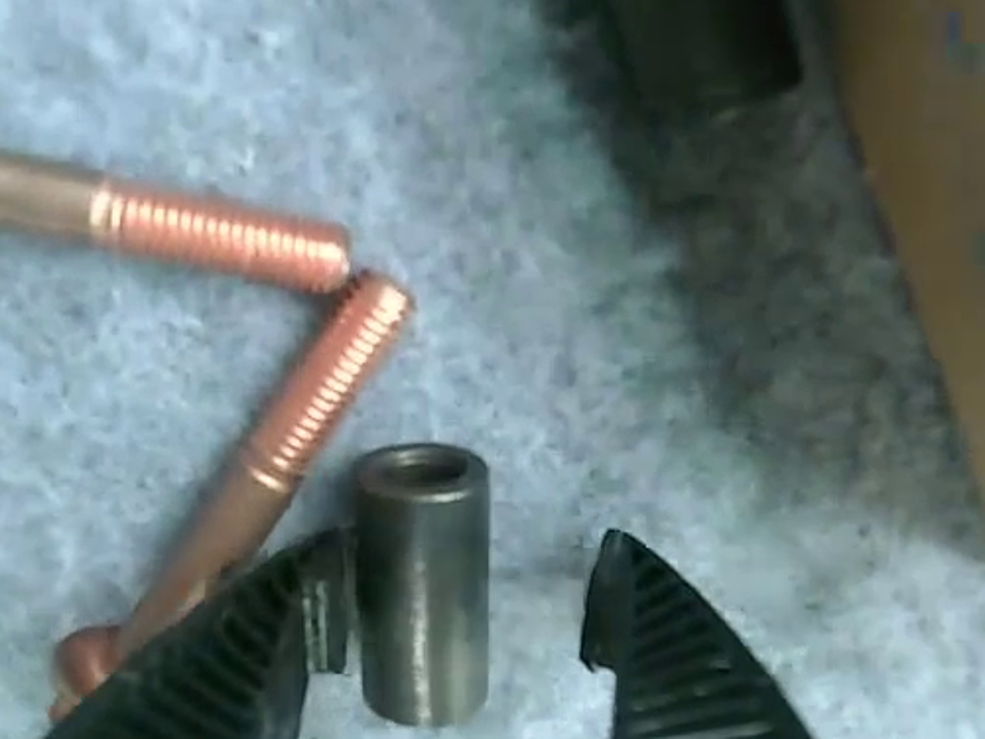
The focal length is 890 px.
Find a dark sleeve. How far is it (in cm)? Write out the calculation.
Pixel: (418, 590)
Opposite edges: (421, 444), (421, 726)
Apparent span = 726 - 444 = 282 px
True span ~ 3.6 cm
Distance from the camera = focal length * true span / apparent span = 890 * 3.6 / 282 = 11.4 cm
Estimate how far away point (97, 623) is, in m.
0.13
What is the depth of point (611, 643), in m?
0.11
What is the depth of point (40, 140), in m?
0.11
